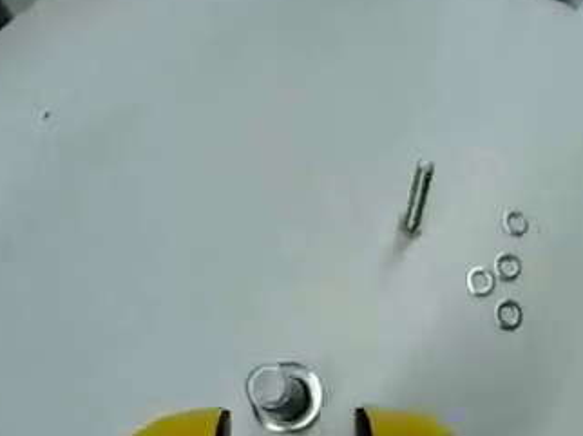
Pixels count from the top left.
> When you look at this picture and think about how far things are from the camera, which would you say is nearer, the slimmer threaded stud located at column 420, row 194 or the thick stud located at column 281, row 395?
the thick stud
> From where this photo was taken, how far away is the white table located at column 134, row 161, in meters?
0.304 m
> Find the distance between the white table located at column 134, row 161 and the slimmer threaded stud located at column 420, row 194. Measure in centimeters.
22.9 cm
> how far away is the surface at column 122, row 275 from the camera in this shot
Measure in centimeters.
24.7 cm
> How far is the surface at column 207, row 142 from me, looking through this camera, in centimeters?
30.2 cm
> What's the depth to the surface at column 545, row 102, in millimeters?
286 mm
